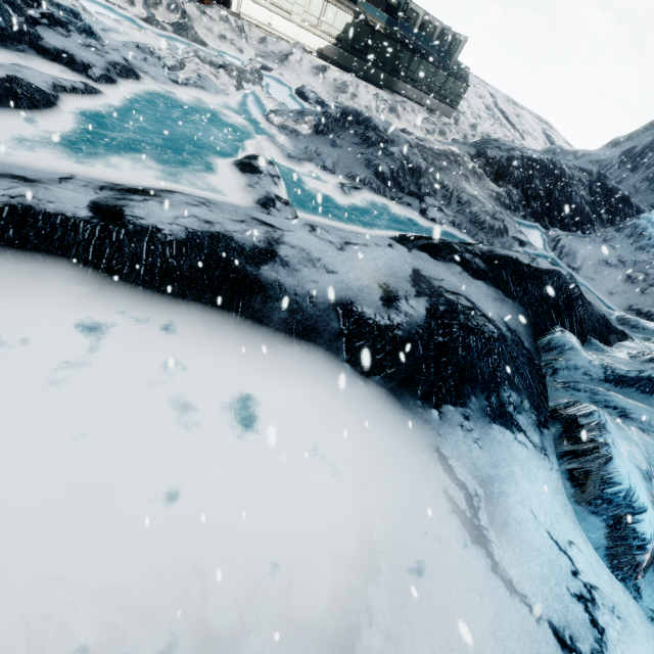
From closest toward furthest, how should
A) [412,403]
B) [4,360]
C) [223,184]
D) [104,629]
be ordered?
[104,629], [4,360], [412,403], [223,184]

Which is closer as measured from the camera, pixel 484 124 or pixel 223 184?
pixel 223 184

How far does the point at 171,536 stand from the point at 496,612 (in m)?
3.35

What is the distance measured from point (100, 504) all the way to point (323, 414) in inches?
96.3

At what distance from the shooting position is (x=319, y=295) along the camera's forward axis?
5.38 meters

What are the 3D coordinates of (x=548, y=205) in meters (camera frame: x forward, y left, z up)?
(19.58, -13.25, 7.25)

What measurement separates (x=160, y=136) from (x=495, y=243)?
11.0 m

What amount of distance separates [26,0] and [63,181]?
756 centimetres

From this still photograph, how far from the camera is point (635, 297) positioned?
13359 millimetres

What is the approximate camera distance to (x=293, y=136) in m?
11.1

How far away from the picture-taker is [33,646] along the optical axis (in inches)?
87.4

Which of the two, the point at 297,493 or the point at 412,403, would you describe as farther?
the point at 412,403

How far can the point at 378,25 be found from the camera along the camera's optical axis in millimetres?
22203

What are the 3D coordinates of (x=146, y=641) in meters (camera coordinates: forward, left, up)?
(2.41, 1.33, -2.32)

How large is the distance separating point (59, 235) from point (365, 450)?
188 inches

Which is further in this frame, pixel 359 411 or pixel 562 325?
pixel 562 325

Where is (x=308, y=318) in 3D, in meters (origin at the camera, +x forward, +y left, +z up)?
(5.04, 0.29, 0.13)

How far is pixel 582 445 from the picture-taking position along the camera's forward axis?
5020 mm

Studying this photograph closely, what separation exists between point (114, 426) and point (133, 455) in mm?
374

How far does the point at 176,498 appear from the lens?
311cm

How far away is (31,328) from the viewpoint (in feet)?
11.9

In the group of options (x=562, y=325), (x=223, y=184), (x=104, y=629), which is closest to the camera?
(x=104, y=629)

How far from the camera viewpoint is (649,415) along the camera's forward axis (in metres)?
5.81
